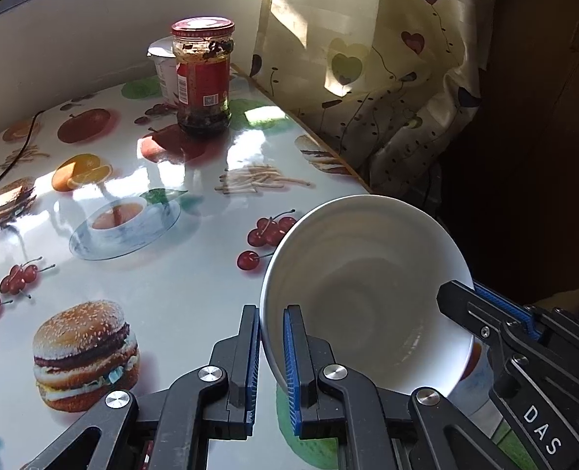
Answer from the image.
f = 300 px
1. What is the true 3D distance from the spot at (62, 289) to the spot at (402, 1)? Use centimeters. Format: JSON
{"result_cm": 63.2}
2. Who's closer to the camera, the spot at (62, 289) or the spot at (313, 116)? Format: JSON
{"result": "spot at (62, 289)"}
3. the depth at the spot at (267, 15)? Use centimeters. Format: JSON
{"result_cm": 38.7}
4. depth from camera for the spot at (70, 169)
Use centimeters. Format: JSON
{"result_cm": 27.2}
